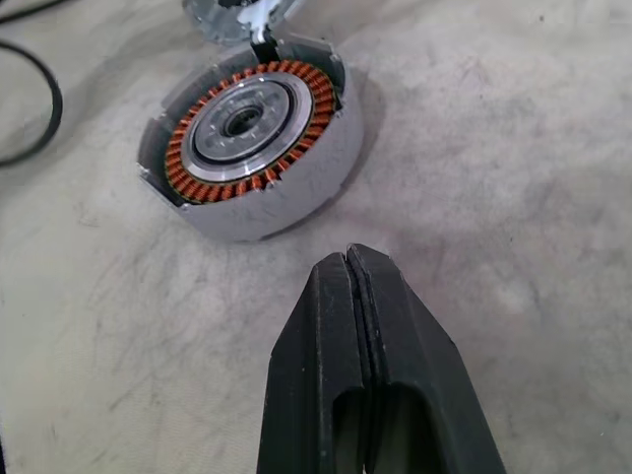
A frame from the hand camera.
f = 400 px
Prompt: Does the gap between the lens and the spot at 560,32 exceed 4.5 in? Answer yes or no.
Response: Yes

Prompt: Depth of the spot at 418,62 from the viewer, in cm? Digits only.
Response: 16.7

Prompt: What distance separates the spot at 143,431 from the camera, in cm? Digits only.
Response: 12.8

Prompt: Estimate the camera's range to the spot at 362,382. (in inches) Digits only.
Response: 2.3

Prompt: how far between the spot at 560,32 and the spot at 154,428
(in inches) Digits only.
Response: 7.9

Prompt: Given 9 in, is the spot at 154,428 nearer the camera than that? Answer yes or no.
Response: Yes

